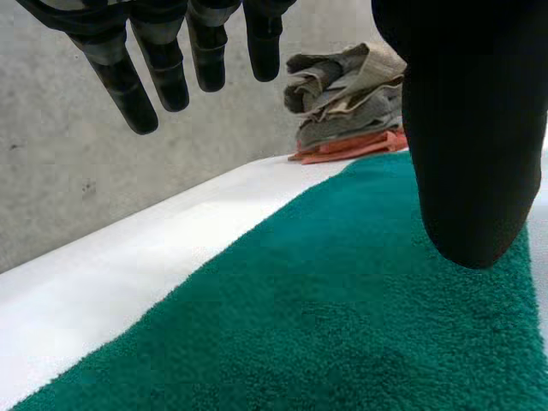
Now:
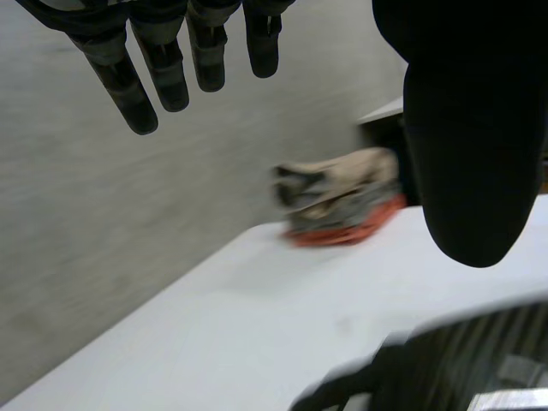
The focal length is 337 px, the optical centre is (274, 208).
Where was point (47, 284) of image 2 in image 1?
[50, 148]
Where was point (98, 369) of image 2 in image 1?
[104, 245]
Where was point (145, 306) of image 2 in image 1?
[165, 201]
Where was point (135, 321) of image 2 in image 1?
[153, 211]
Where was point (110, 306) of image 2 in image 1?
[125, 193]
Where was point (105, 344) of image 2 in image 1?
[116, 228]
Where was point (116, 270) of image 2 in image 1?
[133, 152]
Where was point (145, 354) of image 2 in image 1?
[164, 230]
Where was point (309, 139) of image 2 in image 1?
hidden
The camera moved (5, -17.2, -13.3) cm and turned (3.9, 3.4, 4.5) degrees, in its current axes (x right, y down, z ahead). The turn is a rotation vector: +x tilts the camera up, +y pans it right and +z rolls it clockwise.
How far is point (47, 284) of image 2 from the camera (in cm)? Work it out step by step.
In image 1: (50, 148)
Lens distortion: small
Corrected for the turn = (50, 148) rotated by (-3.9, -3.4, -4.5) degrees = (19, 188)
Disparity in y = 188 - 284 = -96 px
Pixels from centre = 188 - 208 = -20 px
Depth = (focal length × move down - pixels from centre × move ahead) / disparity = (337 × (-17.2) - (-20) × (-13.3)) / (-96) = (-5796.4 - 266) / (-96) = -6062.4 / (-96) = 63.1 cm
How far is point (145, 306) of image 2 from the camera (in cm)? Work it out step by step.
In image 1: (165, 201)
Lens distortion: small
Corrected for the turn = (165, 201) rotated by (-3.9, -3.4, -4.5) degrees = (143, 234)
Disparity in y = 234 - 306 = -72 px
Pixels from centre = 234 - 208 = 26 px
Depth = (focal length × move down - pixels from centre × move ahead) / disparity = (337 × (-17.2) - 26 × (-13.3)) / (-72) = (-5796.4 - (-345.8)) / (-72) = -5450.6 / (-72) = 75.7 cm
